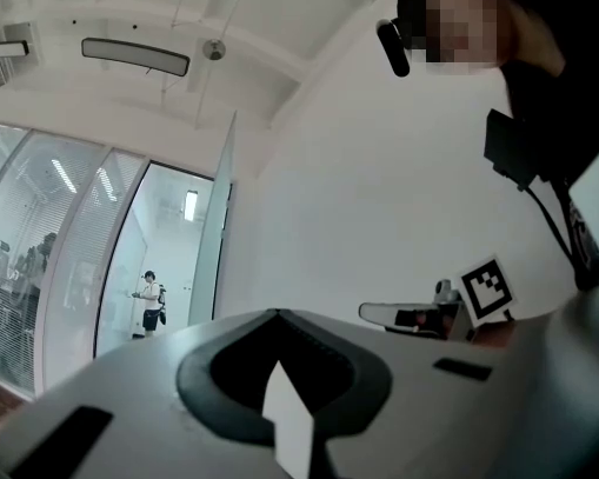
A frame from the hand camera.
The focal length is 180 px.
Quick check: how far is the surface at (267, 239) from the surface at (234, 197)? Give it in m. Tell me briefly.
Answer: Estimated: 0.68 m.
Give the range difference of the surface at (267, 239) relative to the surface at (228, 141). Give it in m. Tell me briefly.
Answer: By about 0.50 m.
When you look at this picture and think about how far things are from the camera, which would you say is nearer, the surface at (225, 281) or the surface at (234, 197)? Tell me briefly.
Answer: The surface at (225, 281), it seems.
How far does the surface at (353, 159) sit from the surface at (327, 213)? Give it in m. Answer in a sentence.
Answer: My estimate is 0.31 m.
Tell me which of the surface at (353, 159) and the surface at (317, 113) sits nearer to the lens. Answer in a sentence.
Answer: The closer one is the surface at (353, 159).
